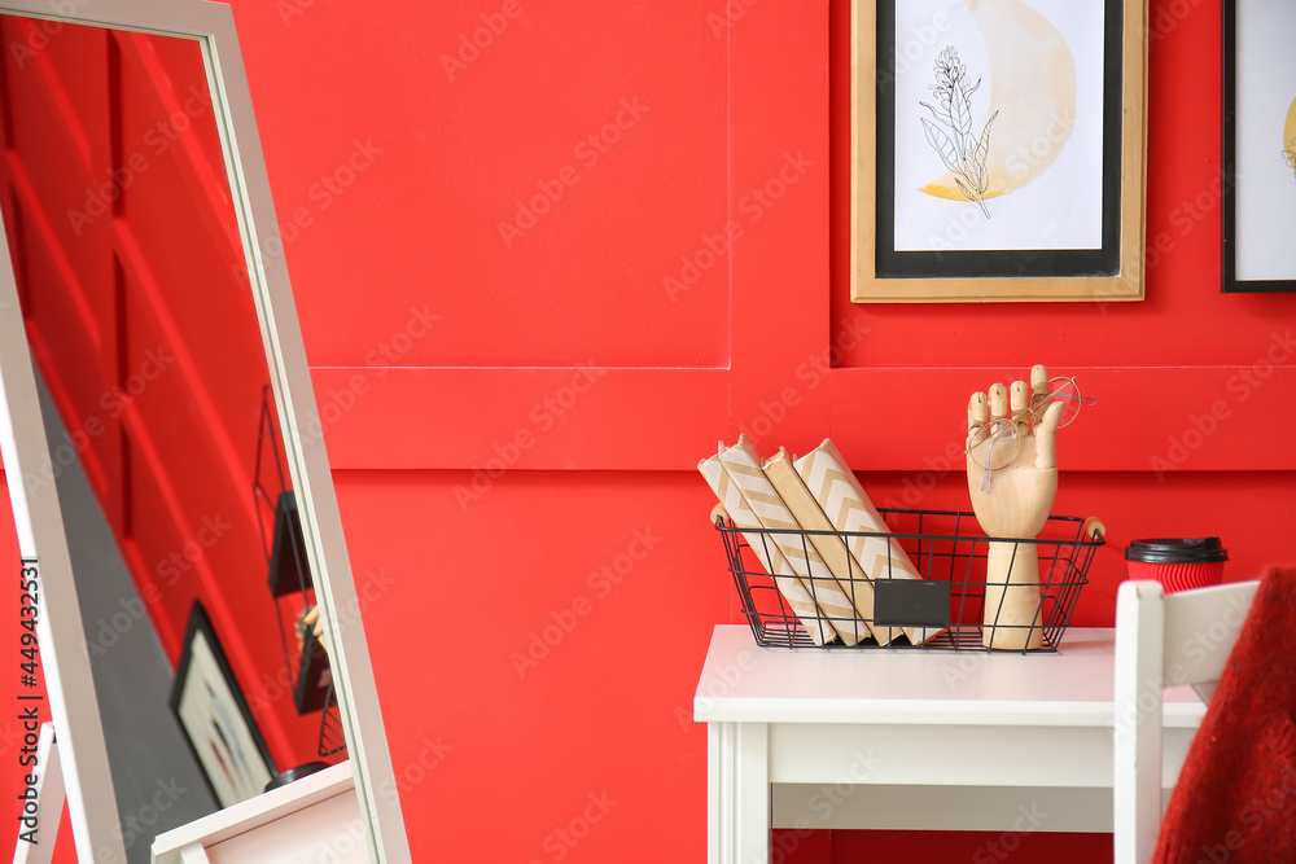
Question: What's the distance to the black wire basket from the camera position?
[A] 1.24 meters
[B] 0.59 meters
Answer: [A]

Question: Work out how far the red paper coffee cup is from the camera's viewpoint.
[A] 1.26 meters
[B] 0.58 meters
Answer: [A]

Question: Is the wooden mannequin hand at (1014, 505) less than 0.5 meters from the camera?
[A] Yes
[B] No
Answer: [B]

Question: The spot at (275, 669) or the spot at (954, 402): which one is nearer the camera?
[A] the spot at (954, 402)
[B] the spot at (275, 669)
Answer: [B]

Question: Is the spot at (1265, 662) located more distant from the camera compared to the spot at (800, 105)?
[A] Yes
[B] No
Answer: [B]

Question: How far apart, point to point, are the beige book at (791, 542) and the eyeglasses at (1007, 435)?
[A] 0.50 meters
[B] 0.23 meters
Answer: [B]

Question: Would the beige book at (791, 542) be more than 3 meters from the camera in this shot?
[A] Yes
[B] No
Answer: [B]

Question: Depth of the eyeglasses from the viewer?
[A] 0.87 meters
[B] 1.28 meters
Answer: [B]

